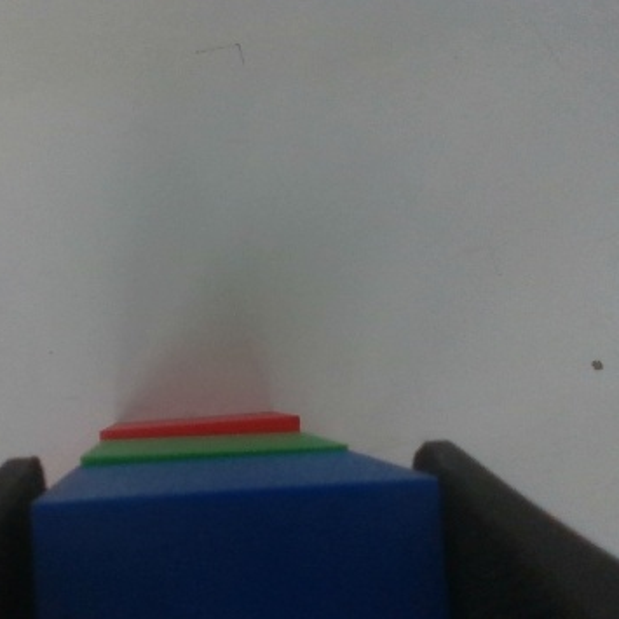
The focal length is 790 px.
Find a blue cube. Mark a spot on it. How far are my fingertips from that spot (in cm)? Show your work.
Where the fingertips would meet: at (247, 502), depth ~ 11.9 cm
Blue cube: at (271, 537), depth ~ 10.4 cm
Ahead = object depth - fingertip depth = 10.4 - 11.9 = -1.5 cm
Right of the fingertips ~ 0.3 cm
Down from the fingertips ~ 0.1 cm
Total distance = sqrt(ahead**2 + right**2 + down**2) = sqrt((-1.5)**2 + 0.3**2 + 0.1**2) = 1.5 cm
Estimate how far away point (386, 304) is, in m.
0.25
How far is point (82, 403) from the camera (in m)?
0.25
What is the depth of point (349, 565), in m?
0.10
